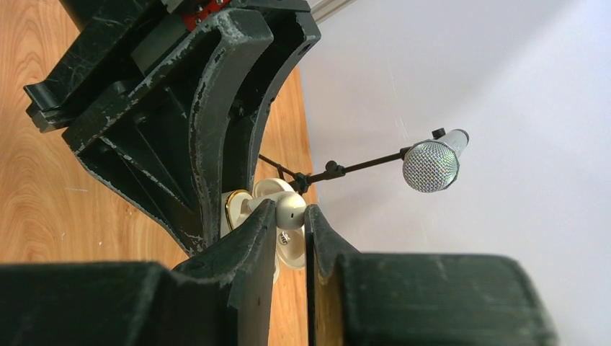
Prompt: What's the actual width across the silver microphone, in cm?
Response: 5.5 centimeters

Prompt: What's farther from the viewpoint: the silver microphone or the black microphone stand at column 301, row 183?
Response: the black microphone stand

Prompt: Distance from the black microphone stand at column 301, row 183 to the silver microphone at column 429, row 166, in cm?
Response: 36.1 centimeters

